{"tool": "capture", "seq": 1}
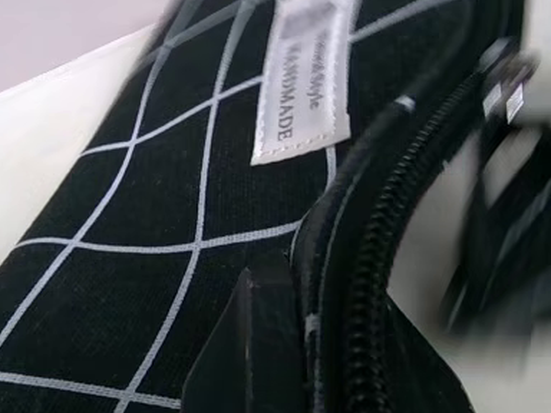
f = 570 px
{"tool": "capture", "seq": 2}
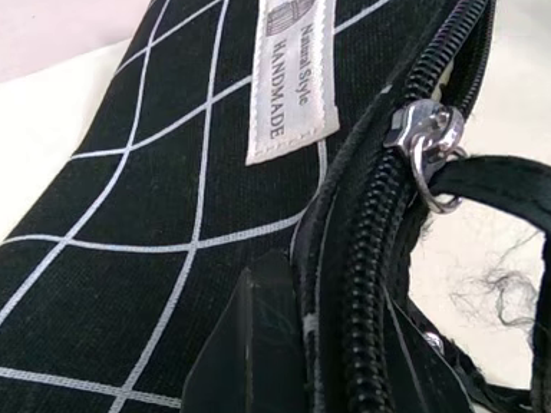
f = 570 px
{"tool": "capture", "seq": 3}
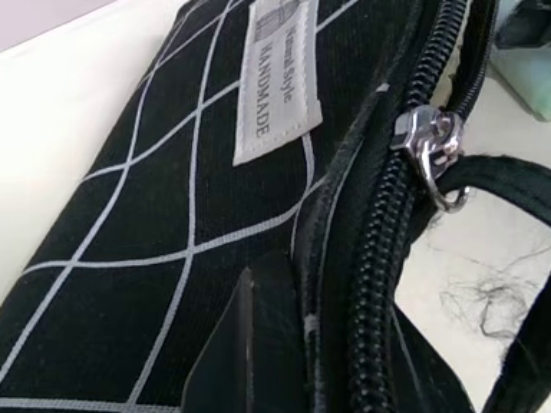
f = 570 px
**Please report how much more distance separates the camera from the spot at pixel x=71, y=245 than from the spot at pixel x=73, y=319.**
24 millimetres.

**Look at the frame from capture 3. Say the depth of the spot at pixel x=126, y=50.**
256 millimetres.

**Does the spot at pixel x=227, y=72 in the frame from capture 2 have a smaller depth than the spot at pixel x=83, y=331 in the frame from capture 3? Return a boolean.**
False

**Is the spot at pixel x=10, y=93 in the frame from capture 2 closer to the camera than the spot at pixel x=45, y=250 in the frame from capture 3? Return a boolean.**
False

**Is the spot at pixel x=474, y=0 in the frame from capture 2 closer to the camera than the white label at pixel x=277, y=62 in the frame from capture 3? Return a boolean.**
True

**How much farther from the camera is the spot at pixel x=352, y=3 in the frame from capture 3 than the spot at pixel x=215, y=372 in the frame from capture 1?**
67 millimetres.

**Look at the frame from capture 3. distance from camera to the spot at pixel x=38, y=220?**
178 millimetres.

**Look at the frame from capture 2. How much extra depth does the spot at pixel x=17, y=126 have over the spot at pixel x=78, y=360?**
103 millimetres.

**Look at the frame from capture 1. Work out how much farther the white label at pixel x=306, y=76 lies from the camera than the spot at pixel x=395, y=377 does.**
71 millimetres.

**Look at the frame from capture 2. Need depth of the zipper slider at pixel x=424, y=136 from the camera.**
80 millimetres.

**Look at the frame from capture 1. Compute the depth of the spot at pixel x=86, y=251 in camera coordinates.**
139 millimetres.

